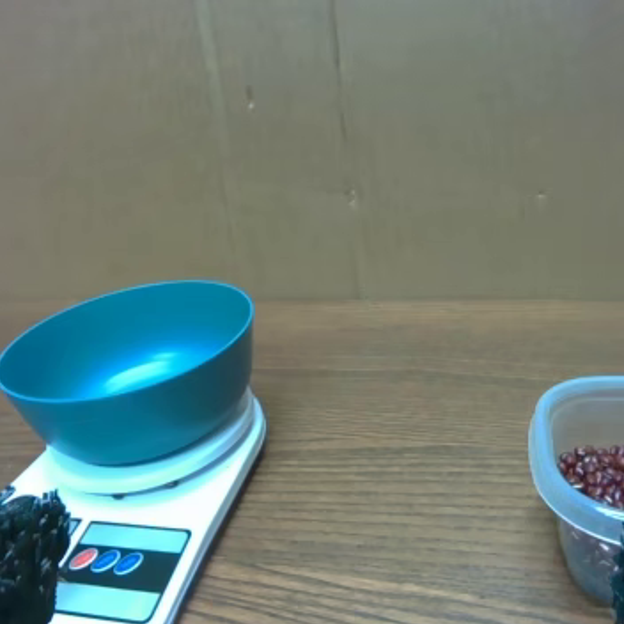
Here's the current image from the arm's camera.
Holding the camera still, in which sideways direction must the white scale located at (148, 511) be moved to be centred in the image? Answer in JSON. Answer: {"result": "right"}
What displacement of the white scale located at (148, 511), in camera-frame left/right, up/down and forward/back, would make it coincide with the blue bowl located at (124, 373)? Give it in meters. Positive means right and down and forward. Answer in JSON. Answer: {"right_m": -0.056, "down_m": -0.071, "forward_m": 0.110}
Is the blue bowl located at (124, 373) skinnier than 0.3 m? Answer in JSON. Answer: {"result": true}
